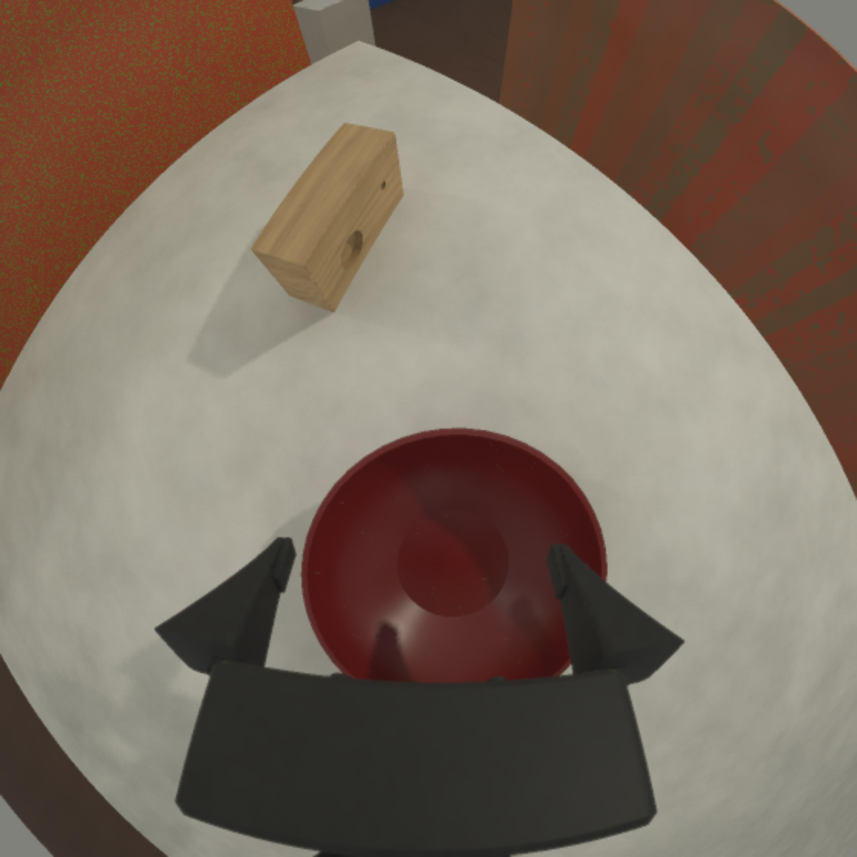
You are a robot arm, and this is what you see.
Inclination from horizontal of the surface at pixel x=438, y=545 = 0 deg
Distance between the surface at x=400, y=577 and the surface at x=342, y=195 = 19.1 centimetres
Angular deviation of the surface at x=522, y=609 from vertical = 53 deg
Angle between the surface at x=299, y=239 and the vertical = 90 deg
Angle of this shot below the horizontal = 84 deg
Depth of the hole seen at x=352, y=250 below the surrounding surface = 0.5 centimetres
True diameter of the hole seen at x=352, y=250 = 2.3 centimetres
